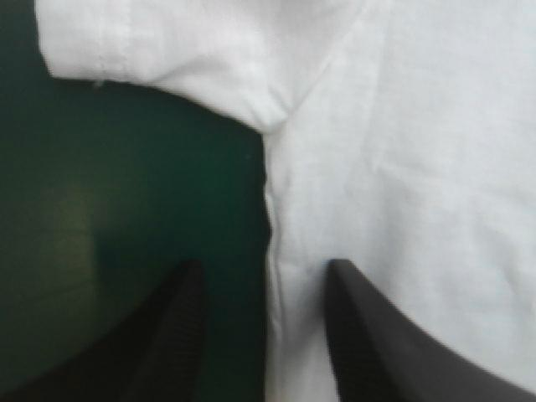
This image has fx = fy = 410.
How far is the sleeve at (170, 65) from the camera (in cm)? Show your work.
True size ~ 7.2 cm
Edges: (47, 65), (324, 65)
Size in the image = 324 - 47 = 277 px
Depth = focal length * true size / size in the image = 410 * 7.2 / 277 = 10.7 cm
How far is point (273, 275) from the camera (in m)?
0.12
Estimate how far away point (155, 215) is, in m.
0.12
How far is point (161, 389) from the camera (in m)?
0.07
